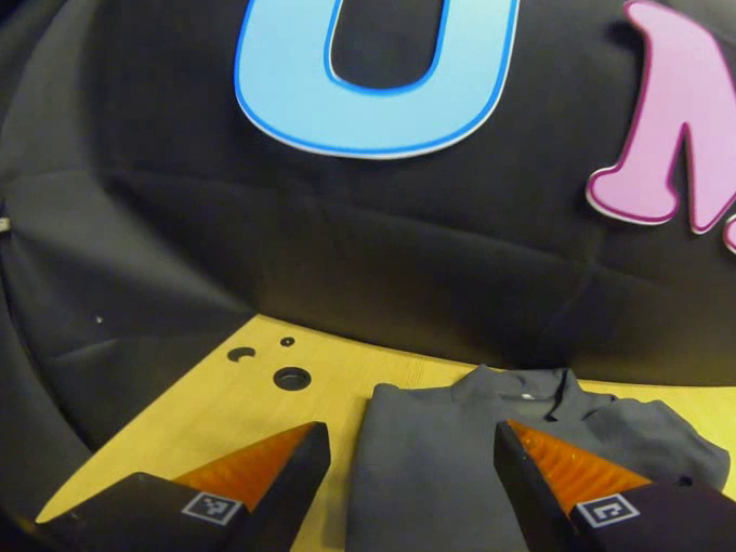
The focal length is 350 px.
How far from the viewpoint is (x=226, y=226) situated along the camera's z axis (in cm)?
44.6

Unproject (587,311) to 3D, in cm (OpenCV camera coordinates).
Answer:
(27.5, 5.2, 37.3)

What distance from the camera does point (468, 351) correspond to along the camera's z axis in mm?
476

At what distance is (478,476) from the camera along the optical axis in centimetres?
31.0

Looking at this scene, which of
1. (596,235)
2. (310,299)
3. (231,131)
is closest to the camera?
(596,235)

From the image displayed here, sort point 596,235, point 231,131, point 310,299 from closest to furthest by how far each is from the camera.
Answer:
point 596,235
point 231,131
point 310,299

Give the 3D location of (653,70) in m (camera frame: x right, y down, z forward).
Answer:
(0.268, -0.233, 0.191)

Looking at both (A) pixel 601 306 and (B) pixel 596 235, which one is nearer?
(B) pixel 596 235

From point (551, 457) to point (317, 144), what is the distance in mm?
348

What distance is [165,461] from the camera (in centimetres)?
29.2

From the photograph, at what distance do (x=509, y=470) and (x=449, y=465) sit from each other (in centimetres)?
26.7

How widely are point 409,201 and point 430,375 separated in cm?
29.0

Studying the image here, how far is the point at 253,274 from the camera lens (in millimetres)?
496

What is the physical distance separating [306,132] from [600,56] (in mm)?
312

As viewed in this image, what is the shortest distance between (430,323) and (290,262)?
8.25 inches

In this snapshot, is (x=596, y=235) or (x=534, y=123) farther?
(x=596, y=235)

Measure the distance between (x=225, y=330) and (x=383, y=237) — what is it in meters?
0.37

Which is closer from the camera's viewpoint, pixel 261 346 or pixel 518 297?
pixel 518 297

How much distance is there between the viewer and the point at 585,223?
0.31 metres

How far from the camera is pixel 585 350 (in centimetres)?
41.3

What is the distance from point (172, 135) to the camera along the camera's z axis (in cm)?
38.1

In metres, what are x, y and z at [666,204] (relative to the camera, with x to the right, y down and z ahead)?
(0.314, -0.089, 0.261)

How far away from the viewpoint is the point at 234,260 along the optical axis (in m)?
0.49
